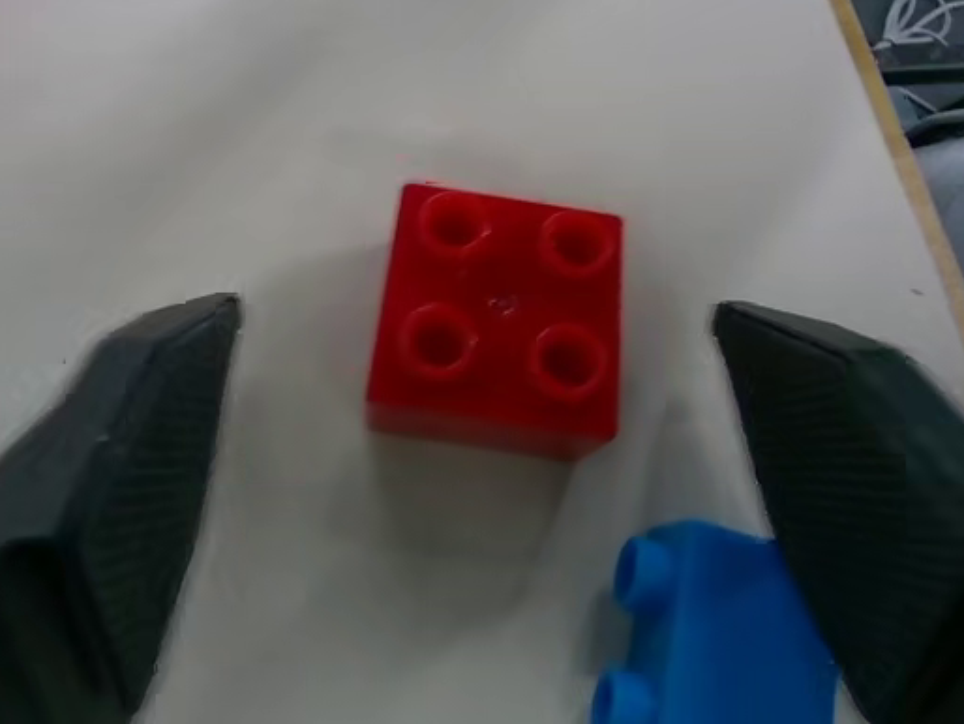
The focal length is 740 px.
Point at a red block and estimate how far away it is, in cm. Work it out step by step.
Location: (497, 316)
Opposite edges: (381, 304), (619, 341)
Apparent span = sqrt((619 - 381)^2 + (341 - 304)^2) = 241 px
Real span: about 3.0 cm
Depth = focal length * real span / apparent span = 740 * 3.0 / 241 = 9.2 cm
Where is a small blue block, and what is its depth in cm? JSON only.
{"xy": [707, 619], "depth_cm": 8.5}
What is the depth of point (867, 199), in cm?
13.0
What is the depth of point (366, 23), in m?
0.136
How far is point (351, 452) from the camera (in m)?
0.105
